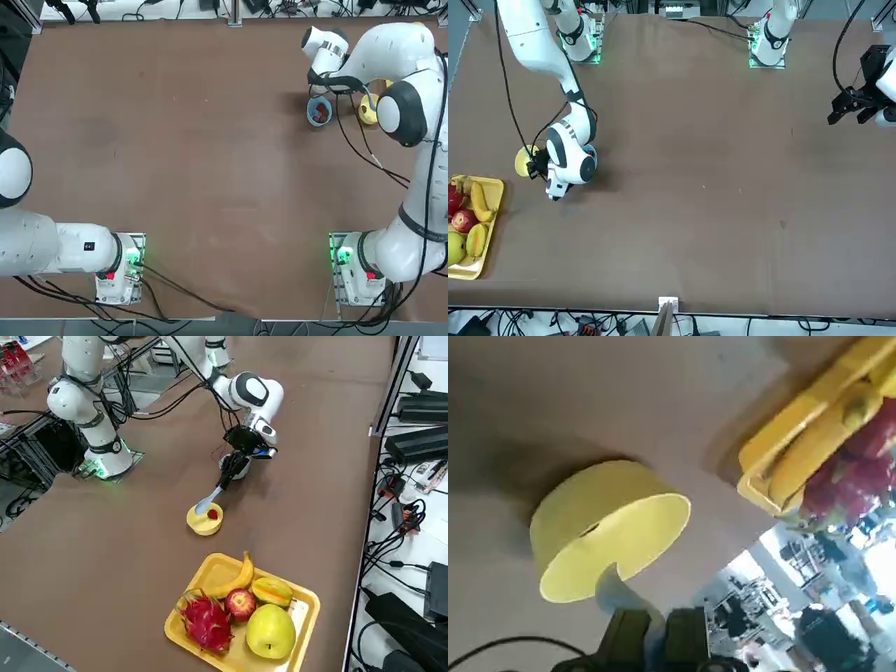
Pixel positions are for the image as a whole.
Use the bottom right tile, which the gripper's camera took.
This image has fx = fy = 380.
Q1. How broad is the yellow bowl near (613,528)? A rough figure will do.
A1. 0.10 m

